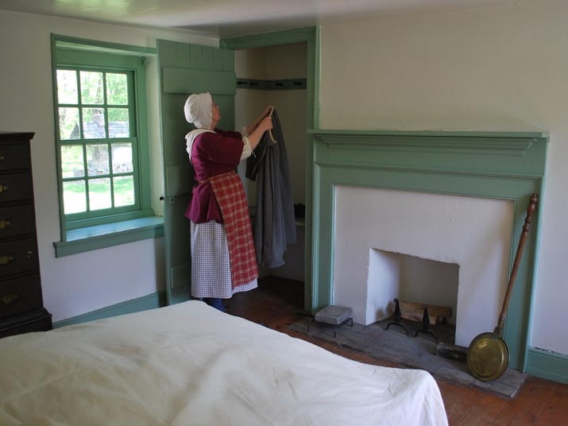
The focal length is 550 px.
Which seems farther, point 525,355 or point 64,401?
point 525,355

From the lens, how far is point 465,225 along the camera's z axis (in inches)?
124

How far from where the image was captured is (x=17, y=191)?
2.84 meters

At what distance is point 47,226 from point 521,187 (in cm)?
275

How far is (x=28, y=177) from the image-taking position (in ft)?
9.40

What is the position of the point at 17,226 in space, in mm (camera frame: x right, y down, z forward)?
(-1392, 72, 2866)

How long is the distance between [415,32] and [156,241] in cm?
223

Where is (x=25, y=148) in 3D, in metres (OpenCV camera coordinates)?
(-1.33, -0.33, 2.83)

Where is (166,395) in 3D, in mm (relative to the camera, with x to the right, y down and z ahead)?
(-324, 502, 1507)

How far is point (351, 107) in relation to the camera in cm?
357

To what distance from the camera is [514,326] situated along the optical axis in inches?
119

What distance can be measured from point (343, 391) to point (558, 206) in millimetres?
1881

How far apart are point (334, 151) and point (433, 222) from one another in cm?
82

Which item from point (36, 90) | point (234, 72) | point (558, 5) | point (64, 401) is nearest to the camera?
point (64, 401)

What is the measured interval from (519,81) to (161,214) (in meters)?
2.63

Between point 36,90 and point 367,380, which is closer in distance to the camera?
point 367,380

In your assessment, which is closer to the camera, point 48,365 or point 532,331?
point 48,365

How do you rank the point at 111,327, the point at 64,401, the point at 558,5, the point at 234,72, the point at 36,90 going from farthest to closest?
the point at 234,72 > the point at 36,90 > the point at 558,5 > the point at 111,327 > the point at 64,401

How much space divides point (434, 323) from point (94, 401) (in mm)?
2662

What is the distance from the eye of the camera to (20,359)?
66.2 inches

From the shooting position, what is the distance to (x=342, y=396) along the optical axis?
154 cm

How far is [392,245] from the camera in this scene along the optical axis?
11.4 ft

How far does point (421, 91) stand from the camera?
3.24 meters
